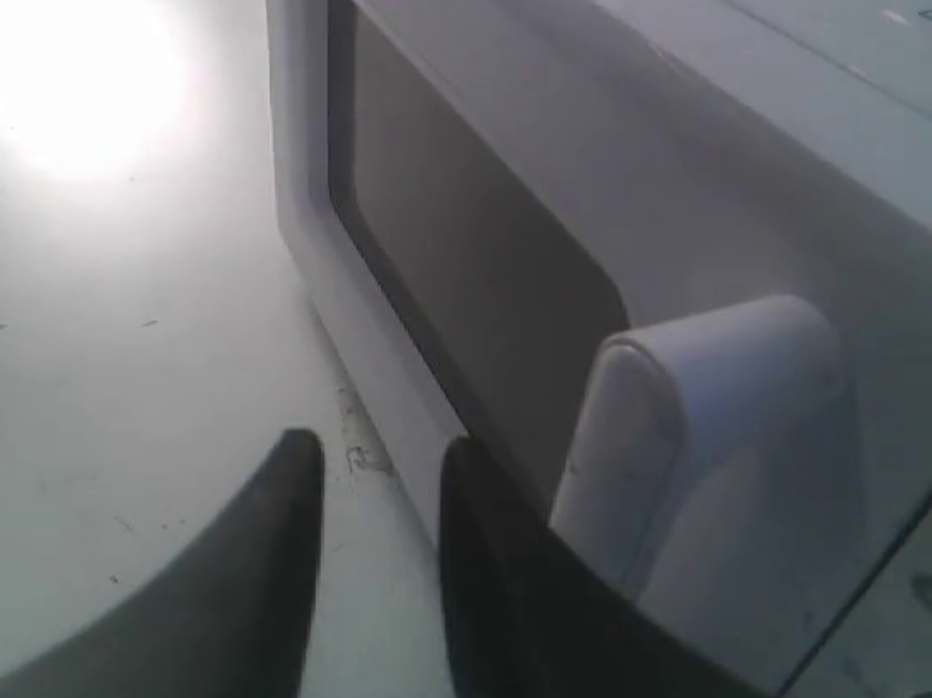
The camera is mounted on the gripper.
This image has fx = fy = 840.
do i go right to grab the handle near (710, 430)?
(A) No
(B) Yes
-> B
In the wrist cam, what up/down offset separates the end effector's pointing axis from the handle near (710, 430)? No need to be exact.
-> up 7 mm
